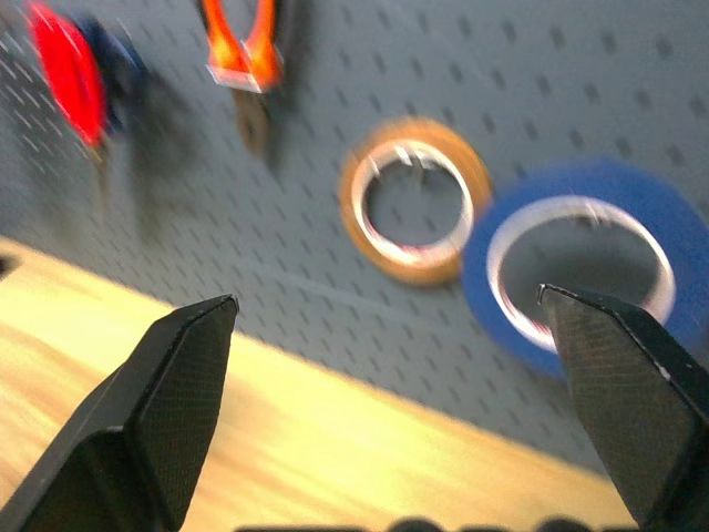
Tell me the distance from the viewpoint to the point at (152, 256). That's 43.9 cm.
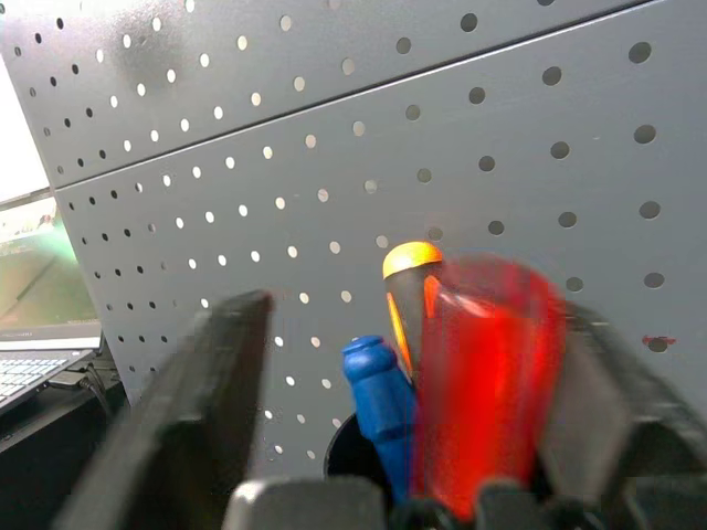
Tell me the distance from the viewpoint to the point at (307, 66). That's 20.8 cm.
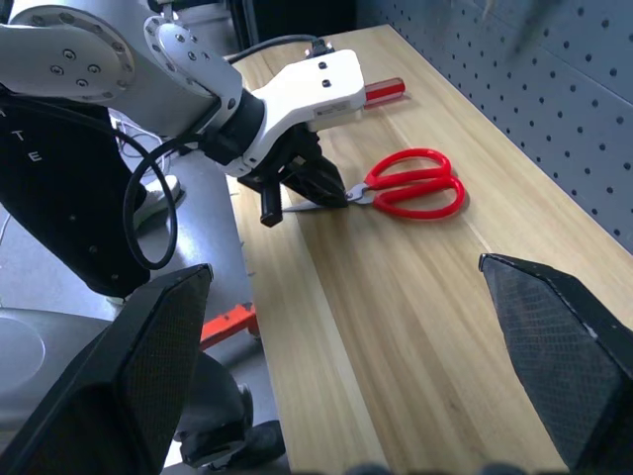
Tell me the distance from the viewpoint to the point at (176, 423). That's 7.6 cm.
